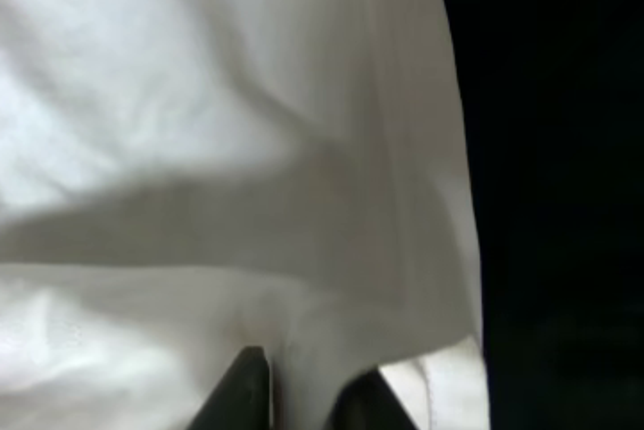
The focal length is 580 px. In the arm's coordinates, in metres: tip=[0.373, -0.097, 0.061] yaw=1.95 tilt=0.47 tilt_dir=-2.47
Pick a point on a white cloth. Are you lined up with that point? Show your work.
White cloth: at (97, 75)
Where the gripper would land: (335, 315)
Gap right in the image ≈ -0.072 m
Gap up in the image ≈ 0.066 m
Image right, in the arm's axes = (cos(yaw), sin(yaw)) = (cos(1.95), sin(1.95)) = (-0.370, 0.929)
Image up, in the arm's axes = (-sin(yaw), cos(yaw)) = (-0.929, -0.370)
Move = gap right × image right + gap up × image up = -0.072 × (-0.370, 0.929) + 0.066 × (-0.929, -0.370) = (-0.035, -0.091) m
Goal = tip + move = (0.373, -0.097) + (-0.035, -0.091) = (0.338, -0.188) m
Distance to move = √((-0.035)² + (-0.091)²) = 0.097 m
Lined up (within 0.02 m)? 0.097 ≥ 0.02, so no
